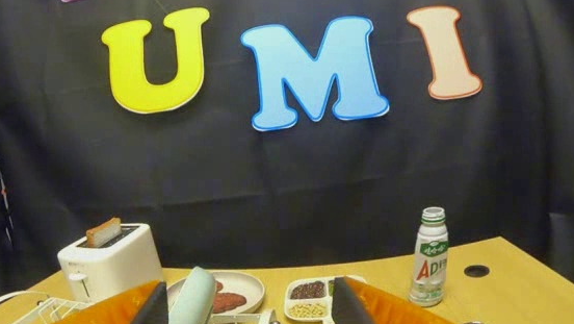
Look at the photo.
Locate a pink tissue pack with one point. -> Pink tissue pack not visible
